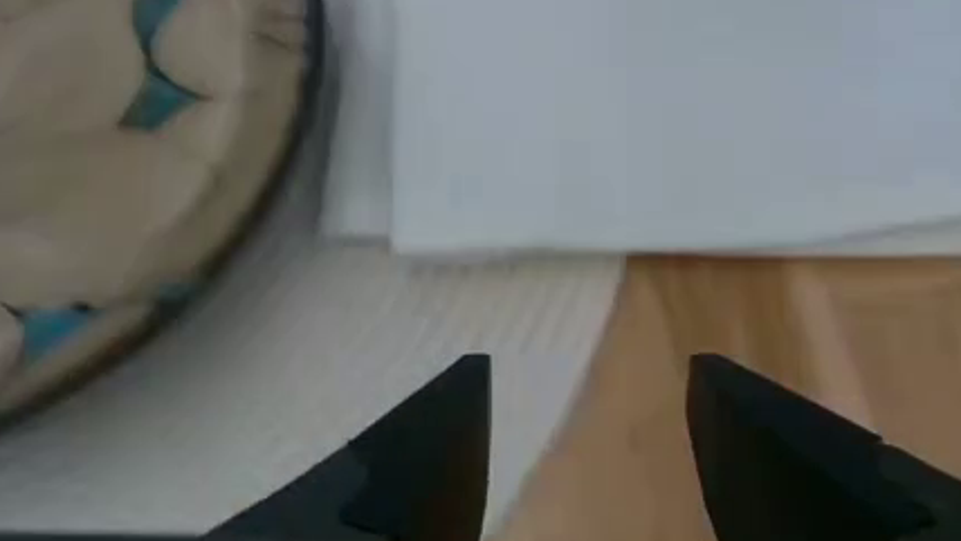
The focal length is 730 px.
Q: Would lining up on the plate at x=3, y=144 mean heading right? (Y/N)
A: N
Q: How far forward of the tool tip is the plate at x=3, y=144, along the tool axis? Reply in plain English.
A: I'd say 92 mm.
Q: How far is the plate at x=3, y=144 displaced vertically from the end effector's aim, in the end effector frame? Reply in plain English.
A: That's 20 mm up, gripper frame.
